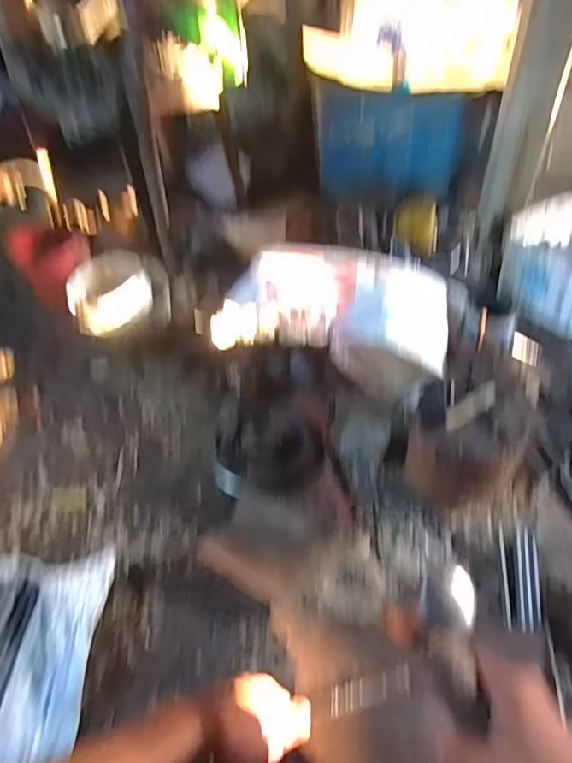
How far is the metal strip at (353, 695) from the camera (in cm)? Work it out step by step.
Edge pixels: (311, 709), (410, 676)
Actual size ≈ 10.6 cm
Apparent size = sqrt((410 - 311)^2 + (709 - 676)^2) = 104 px
Focal length ≈ 500 px
Distance from the camera = focal length * actual size / apparent size = 500 * 10.6 / 104 = 51.0 cm
